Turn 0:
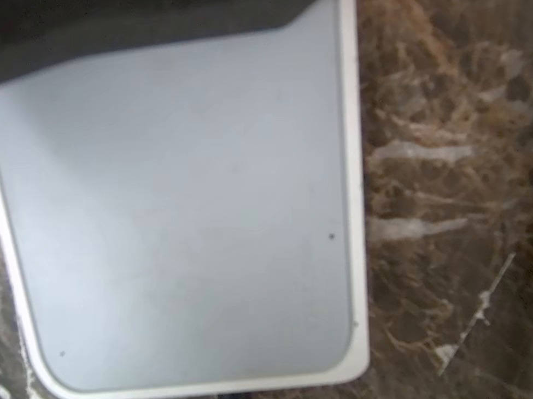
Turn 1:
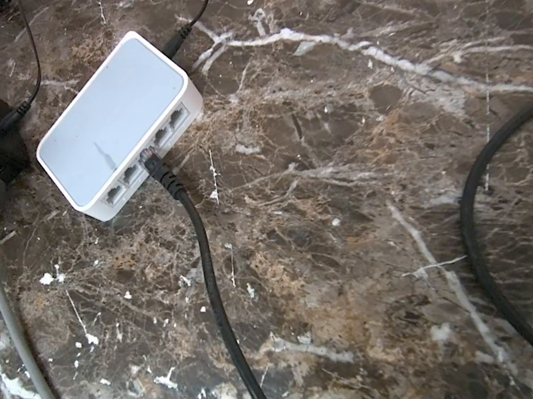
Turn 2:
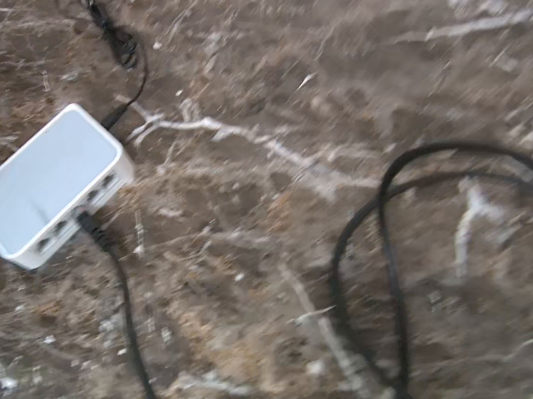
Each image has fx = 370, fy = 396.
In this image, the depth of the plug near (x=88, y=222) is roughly 24.1 cm.
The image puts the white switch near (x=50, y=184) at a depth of 24.9 cm.
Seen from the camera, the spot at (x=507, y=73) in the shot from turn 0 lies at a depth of 8.9 cm.
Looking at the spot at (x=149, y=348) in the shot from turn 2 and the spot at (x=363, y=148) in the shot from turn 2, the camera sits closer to the spot at (x=149, y=348) in the shot from turn 2.
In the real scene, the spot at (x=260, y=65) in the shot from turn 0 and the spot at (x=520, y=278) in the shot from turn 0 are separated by 8.1 cm, point to point.
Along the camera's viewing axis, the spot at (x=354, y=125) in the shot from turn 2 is 27.5 cm out.
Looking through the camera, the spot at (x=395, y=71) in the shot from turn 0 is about 8.8 cm away.
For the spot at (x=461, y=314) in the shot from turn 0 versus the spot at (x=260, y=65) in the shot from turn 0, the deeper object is the spot at (x=461, y=314) in the shot from turn 0.
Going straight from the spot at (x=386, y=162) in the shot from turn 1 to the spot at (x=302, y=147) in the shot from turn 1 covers 4.6 cm.
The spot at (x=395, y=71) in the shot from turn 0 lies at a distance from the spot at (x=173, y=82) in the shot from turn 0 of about 5.0 cm.
